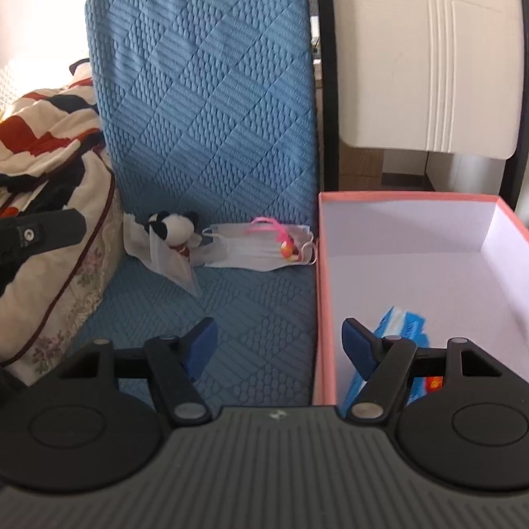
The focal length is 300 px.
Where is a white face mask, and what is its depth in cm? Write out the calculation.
Position in the image: (234, 247)
Edge pixels: (252, 269), (253, 231)
Apparent size = sqrt((253 - 252)^2 + (269 - 231)^2) = 38 px
Actual size ≈ 6.4 cm
Distance = focal length * actual size / apparent size = 300 * 6.4 / 38 = 50.5 cm
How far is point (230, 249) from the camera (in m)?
0.50
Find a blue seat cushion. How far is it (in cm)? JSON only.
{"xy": [262, 362], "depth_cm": 33.3}
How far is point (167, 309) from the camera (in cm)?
42.0
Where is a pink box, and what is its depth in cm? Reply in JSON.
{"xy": [456, 259], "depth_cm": 44.7}
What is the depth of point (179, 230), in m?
0.45
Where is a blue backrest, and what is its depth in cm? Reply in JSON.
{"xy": [205, 88], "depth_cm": 36.6}
